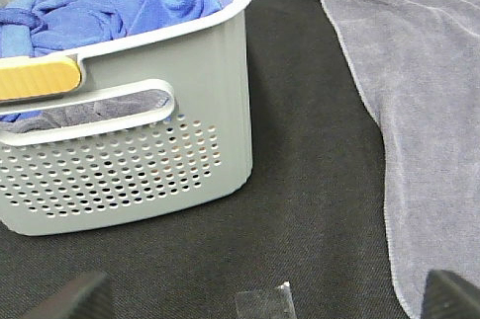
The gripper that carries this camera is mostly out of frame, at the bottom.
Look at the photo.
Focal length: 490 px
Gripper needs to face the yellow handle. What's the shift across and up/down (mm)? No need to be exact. 141 millimetres left; 26 millimetres up
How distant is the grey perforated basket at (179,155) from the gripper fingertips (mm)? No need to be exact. around 281 millimetres
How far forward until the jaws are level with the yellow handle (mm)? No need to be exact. around 192 millimetres
